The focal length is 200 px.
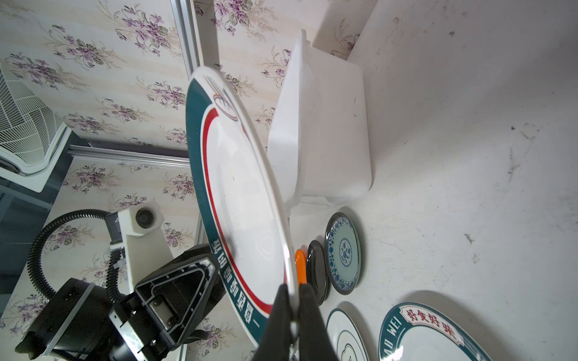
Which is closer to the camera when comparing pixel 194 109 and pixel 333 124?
pixel 194 109

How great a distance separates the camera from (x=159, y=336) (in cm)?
20.1

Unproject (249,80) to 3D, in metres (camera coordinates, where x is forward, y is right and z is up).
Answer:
(0.645, -0.132, 0.293)

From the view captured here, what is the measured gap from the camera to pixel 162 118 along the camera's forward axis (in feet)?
2.647

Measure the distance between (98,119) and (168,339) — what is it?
955mm

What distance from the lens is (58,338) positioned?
20.5 centimetres

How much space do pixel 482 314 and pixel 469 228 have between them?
0.242 ft

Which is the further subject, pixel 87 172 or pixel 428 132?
pixel 87 172

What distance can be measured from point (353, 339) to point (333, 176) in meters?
0.290

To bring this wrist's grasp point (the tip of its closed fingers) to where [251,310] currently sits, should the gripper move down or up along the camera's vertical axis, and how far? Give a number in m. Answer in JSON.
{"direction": "down", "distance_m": 0.052}

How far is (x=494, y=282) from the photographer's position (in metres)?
0.183

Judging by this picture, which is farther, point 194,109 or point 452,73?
point 452,73

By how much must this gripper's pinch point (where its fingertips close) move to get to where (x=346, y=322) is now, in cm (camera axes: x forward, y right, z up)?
(29.5, 10.8, -20.6)

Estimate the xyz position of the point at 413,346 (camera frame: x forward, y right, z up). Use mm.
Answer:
(257, 155, -198)

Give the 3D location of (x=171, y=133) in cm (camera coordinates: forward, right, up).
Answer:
(88.9, -52.4, 18.9)

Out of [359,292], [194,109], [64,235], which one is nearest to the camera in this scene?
[194,109]

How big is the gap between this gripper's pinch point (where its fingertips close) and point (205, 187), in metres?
0.155

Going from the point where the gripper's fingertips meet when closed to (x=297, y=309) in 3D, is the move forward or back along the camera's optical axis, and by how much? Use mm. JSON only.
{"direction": "back", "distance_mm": 19}

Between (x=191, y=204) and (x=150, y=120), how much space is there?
1.191ft

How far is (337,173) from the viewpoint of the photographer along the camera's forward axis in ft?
1.098

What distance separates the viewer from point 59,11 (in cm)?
47.5

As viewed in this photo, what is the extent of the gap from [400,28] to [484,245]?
1.043 feet

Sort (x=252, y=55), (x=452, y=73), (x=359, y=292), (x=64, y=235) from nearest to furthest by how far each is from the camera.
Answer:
(x=452, y=73), (x=359, y=292), (x=252, y=55), (x=64, y=235)

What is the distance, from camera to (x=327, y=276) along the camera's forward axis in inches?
19.17

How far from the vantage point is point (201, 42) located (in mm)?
540

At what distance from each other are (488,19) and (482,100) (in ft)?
0.257

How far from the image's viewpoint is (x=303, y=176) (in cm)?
31.0
